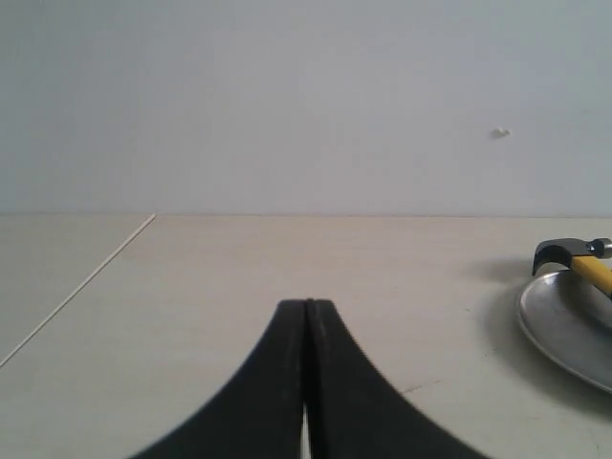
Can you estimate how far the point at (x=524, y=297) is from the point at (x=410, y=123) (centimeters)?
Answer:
27.4
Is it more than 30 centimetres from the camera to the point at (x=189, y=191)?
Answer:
Yes.
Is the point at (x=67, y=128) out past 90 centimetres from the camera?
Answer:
No.
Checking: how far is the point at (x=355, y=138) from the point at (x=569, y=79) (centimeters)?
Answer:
27.2
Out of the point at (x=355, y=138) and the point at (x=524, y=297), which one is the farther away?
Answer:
point at (x=355, y=138)
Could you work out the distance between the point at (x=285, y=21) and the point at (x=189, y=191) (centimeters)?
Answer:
29.3
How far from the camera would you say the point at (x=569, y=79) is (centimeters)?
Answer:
58.7
